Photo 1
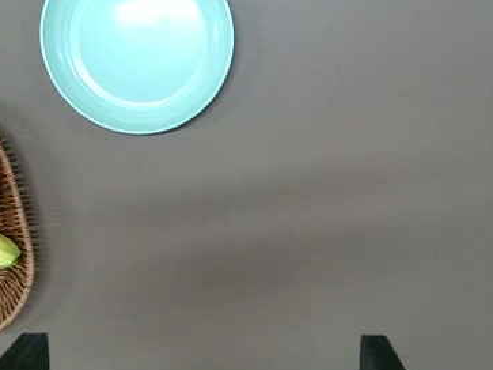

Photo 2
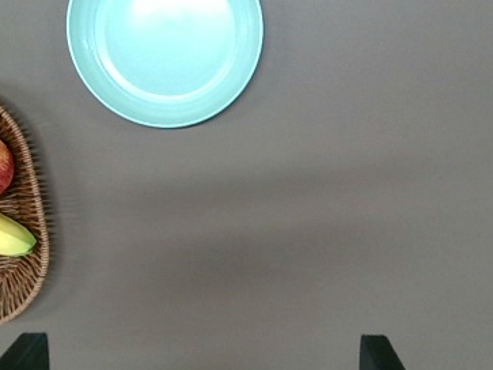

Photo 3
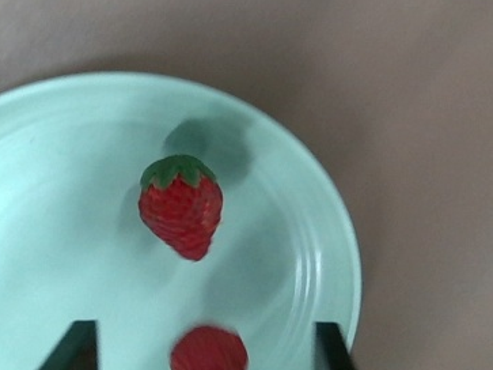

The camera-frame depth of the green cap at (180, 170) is 7.4 inches.
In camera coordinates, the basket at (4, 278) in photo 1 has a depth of 23.5 inches.
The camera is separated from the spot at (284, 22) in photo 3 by 8.2 inches.
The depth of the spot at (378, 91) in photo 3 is 8.9 inches.
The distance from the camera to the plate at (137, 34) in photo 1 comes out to 21.3 inches.
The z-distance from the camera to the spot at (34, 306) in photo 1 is 24.3 inches.
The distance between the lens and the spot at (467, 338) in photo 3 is 11.1 inches.
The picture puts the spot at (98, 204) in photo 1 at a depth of 23.2 inches.
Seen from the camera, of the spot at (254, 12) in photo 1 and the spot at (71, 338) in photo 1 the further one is the spot at (71, 338) in photo 1.
